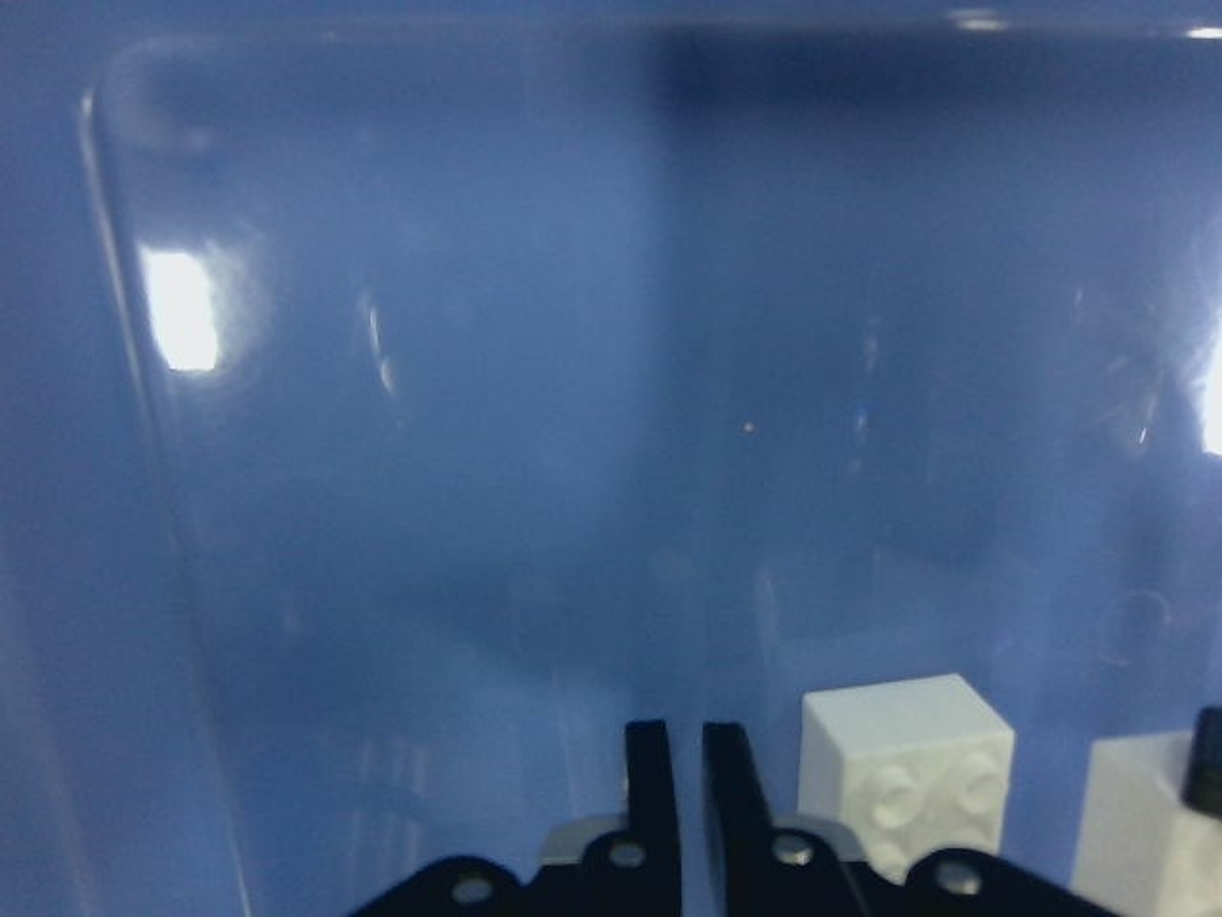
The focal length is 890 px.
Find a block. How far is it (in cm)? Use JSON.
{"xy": [905, 759], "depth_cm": 14.9}
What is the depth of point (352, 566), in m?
0.144
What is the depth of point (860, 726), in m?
0.155
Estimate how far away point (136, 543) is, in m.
0.135
